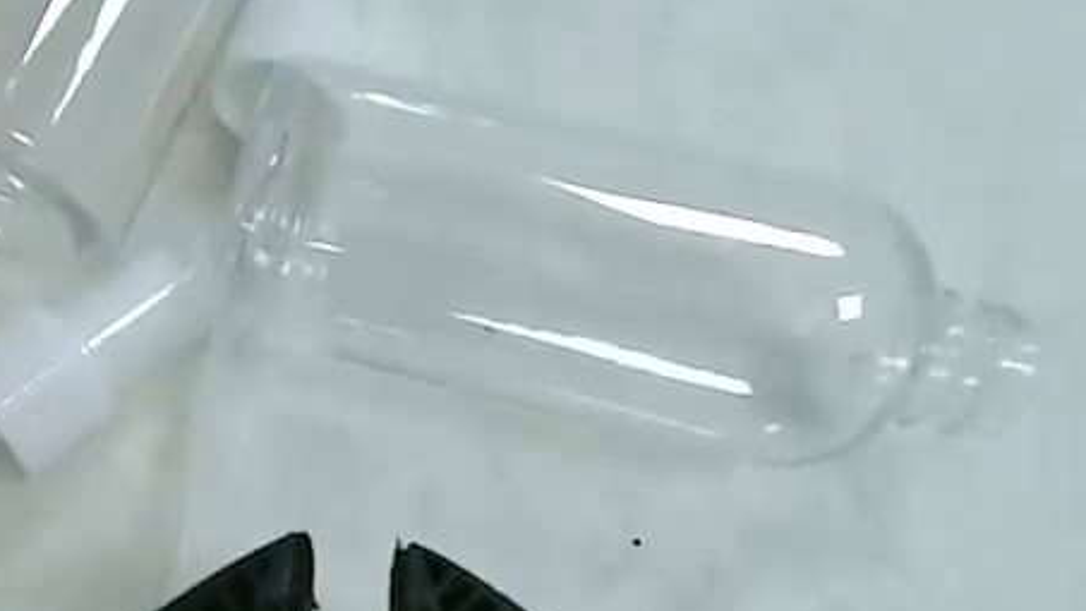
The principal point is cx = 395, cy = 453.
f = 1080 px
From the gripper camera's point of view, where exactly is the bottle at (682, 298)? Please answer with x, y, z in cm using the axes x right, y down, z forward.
(5.3, -2.8, 19.4)

